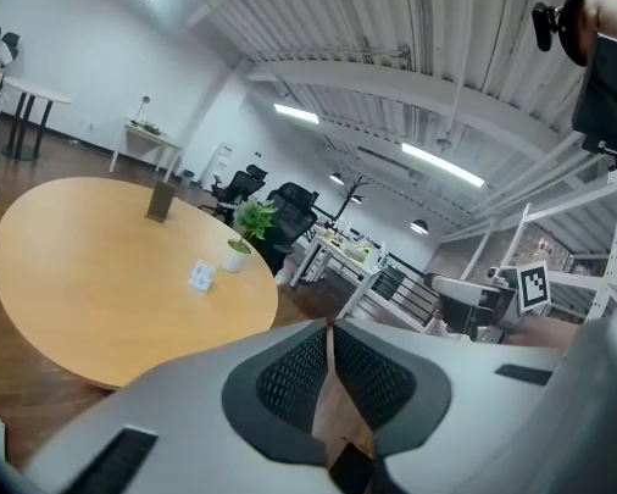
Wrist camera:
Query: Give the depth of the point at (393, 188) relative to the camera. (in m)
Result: Roughly 4.56 m
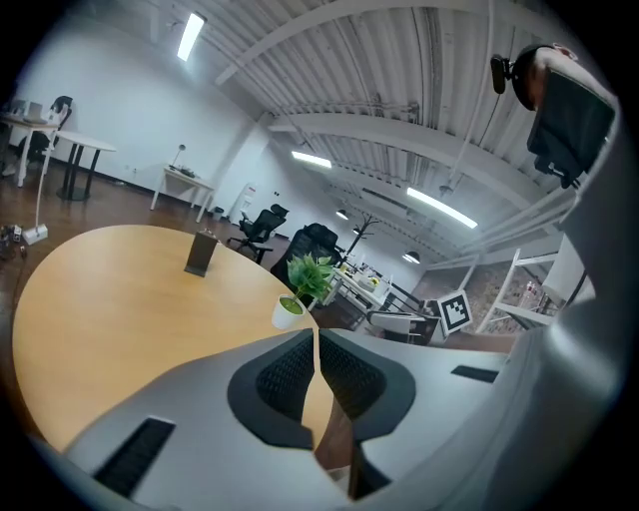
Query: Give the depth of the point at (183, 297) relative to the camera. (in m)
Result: Roughly 0.37 m
